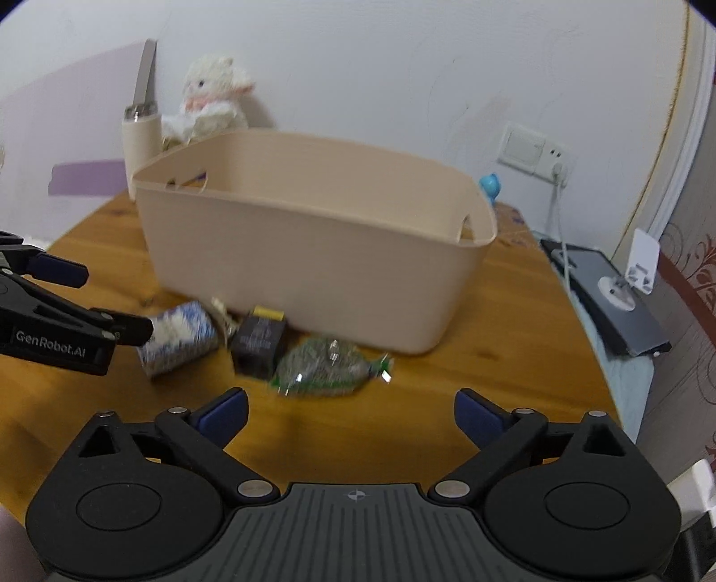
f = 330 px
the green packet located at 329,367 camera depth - 22.7 centimetres.
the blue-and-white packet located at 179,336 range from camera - 23.1 centimetres.
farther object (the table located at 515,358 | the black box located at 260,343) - The table.
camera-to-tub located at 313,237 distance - 20.6 centimetres.
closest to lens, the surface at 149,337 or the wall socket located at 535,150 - The surface at 149,337.
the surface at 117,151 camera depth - 56.2 centimetres.
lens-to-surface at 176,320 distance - 24.3 centimetres.
